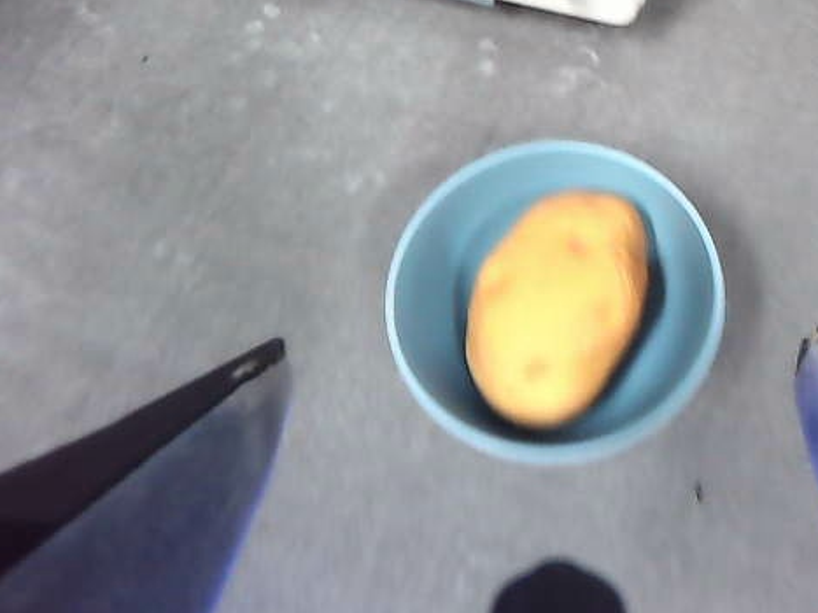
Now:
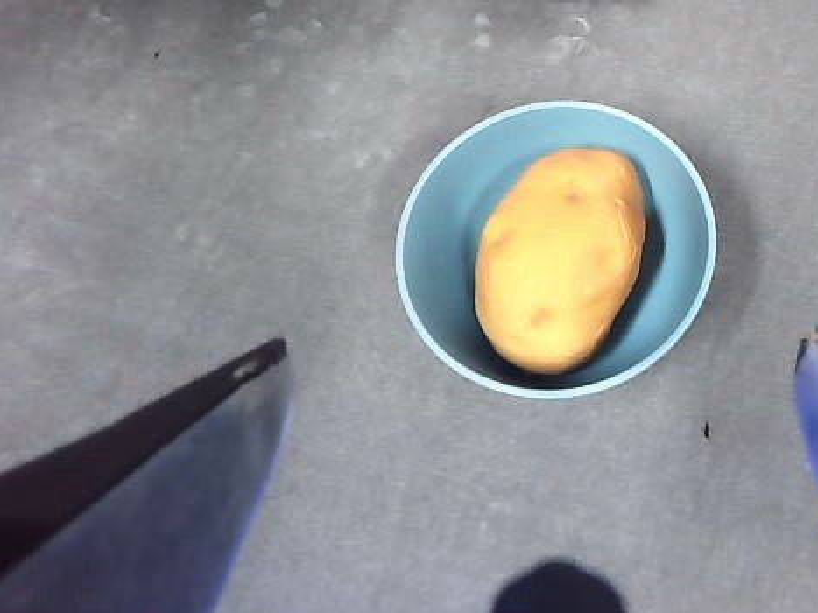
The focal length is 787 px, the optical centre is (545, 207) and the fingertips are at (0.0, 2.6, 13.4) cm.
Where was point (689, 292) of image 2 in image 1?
[689, 349]
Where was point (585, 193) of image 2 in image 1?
[589, 242]
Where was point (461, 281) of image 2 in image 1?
[452, 324]
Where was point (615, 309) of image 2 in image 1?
[612, 364]
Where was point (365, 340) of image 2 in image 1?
[347, 376]
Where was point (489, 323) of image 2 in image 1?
[480, 371]
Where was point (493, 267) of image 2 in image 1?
[487, 313]
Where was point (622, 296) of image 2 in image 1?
[620, 351]
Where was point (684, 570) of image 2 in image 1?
out of view
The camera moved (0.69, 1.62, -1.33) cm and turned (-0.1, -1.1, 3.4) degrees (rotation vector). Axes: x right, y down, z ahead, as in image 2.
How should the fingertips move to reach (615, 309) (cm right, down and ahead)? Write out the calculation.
Match in image 1: (612, 364)
Lens distortion: small
With the camera's turn undone = (612, 364) rotated by (0.1, 1.1, -3.4) degrees = (636, 358)
Shift in y = 358 − 309 = 49 px
Pixels from centre = 358 − 207 = 151 px
Depth = (focal length × move down − pixels from centre × move ahead) / shift = (787 × 1.62 − 151 × (-1.33)) / 49 = (1274.94 − (-200.83)) / 49 = 1475.77 / 49 = 30.1 cm
Right of the camera = (x − centre x) × depth / focal length = (615 − 545) × 30.1 / 787 = 2.7 cm
Down from the camera = (y − centre y) × depth / focal length = (309 − 207) × 30.1 / 787 = 3.9 cm
Offset = (right, down, depth) − fingertips = (2.7, 3.9, 30.1) − (0.0, 2.6, 13.4) = (2.7, 1.3, 16.7) cm
Between the fingers? no
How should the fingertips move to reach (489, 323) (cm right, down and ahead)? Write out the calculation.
Match in image 1: (480, 371)
Lens distortion: small
With the camera's turn undone = (480, 371) rotated by (0.1, 1.1, -3.4) degrees = (505, 372)
Shift in y = 372 − 323 = 49 px
Pixels from centre = 372 − 207 = 165 px
Depth = (focal length × move down − pixels from centre × move ahead) / shift = (787 × 1.62 − 165 × (-1.33)) / 49 = (1274.94 − (-219.45)) / 49 = 1494.39 / 49 = 30.5 cm
Right of the camera = (x − centre x) × depth / focal length = (489 − 545) × 30.5 / 787 = -2.2 cm
Down from the camera = (y − centre y) × depth / focal length = (323 − 207) × 30.5 / 787 = 4.5 cm
Offset = (right, down, depth) − fingertips = (-2.2, 4.5, 30.5) − (0.0, 2.6, 13.4) = (-2.2, 1.9, 17.1) cm
Between the fingers? no
